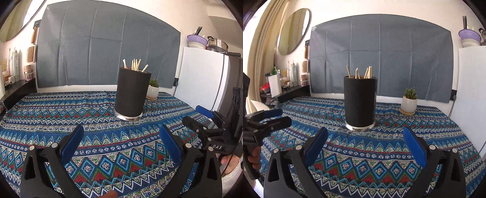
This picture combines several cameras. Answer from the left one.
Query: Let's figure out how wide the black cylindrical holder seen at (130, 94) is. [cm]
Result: My estimate is 10.0 centimeters.
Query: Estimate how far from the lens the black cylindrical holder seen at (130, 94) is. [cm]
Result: 28.3 centimeters or so.
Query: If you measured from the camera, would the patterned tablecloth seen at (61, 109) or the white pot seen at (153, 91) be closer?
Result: The patterned tablecloth, by the look of it.
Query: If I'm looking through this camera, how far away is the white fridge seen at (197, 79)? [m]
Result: The white fridge seen at (197, 79) sits about 0.627 meters away.
